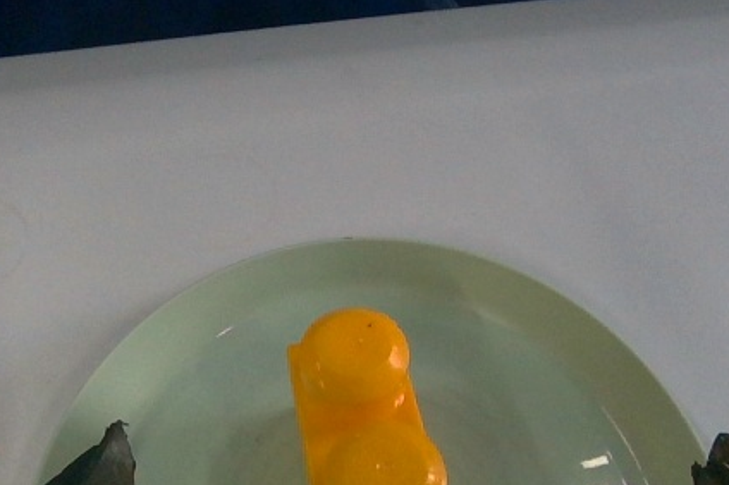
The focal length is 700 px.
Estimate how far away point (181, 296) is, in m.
0.220
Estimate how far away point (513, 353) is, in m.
0.228
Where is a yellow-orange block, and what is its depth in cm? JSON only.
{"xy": [375, 470], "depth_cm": 14.8}
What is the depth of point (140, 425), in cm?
21.0
